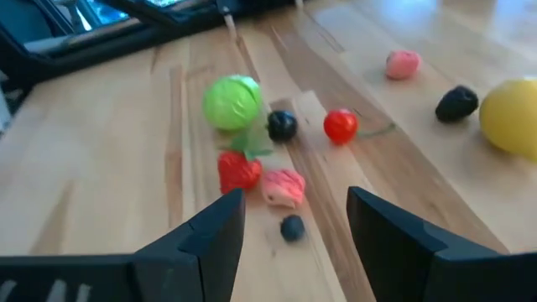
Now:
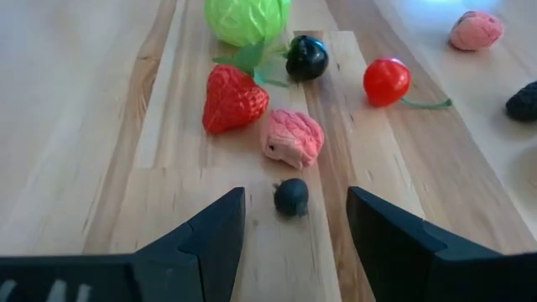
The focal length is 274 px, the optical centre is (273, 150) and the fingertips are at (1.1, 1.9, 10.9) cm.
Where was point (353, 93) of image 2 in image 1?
[322, 138]
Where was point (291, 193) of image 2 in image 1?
[291, 226]
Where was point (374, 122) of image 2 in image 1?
[341, 156]
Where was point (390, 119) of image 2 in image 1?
[352, 150]
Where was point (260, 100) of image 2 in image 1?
[255, 169]
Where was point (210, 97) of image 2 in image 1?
[222, 176]
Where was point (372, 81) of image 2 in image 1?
[330, 129]
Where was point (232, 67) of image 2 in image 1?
[230, 152]
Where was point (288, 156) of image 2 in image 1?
[283, 201]
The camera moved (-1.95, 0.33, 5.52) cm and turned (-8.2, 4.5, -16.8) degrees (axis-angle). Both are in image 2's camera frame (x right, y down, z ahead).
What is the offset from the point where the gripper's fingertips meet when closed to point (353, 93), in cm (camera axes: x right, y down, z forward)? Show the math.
Same point in image 1: (322, 138)
Lens distortion: small
Corrected for the turn = (322, 138) rotated by (8.2, -4.5, 16.8) degrees = (308, 111)
Shift in x = 308 - 353 = -45 px
Pixels from centre = 308 - 273 = 35 px
Depth = (focal length × move right - pixels from centre × move ahead) / shift = (274 × (-1.95) - 35 × 5.52) / (-45) = (-534.3 - 193.2) / (-45) = -727.5 / (-45) = 16.2 cm
Right of the camera = (x - centre x) × depth / focal length = (353 - 273) × 16.2 / 274 = 4.7 cm
Down from the camera = (y - centre y) × depth / focal length = (93 - 150) × 16.2 / 274 = -3.4 cm
Offset = (right, down, depth) - fingertips = (4.7, -3.4, 16.2) - (1.1, 1.9, 10.9) = (3.6, -5.3, 5.3) cm
Between the fingers? no
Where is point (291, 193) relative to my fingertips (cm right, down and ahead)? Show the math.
Same point in image 1: (291, 226)
Lens distortion: small
Corrected for the turn = (291, 226) rotated by (8.2, -4.5, 16.8) degrees = (253, 184)
Shift in x = 253 - 291 = -38 px
Pixels from centre = 253 - 273 = -20 px
Depth = (focal length × move right - pixels from centre × move ahead) / shift = (274 × (-1.95) - (-20) × 5.52) / (-38) = (-534.3 - (-110.4)) / (-38) = -423.9 / (-38) = 11.2 cm
Right of the camera = (x - centre x) × depth / focal length = (291 - 273) × 11.2 / 274 = 0.7 cm
Down from the camera = (y - centre y) × depth / focal length = (193 - 150) × 11.2 / 274 = 1.8 cm
Offset = (right, down, depth) - fingertips = (0.7, 1.8, 11.2) - (1.1, 1.9, 10.9) = (-0.4, -0.1, 0.3) cm
Between the fingers? yes
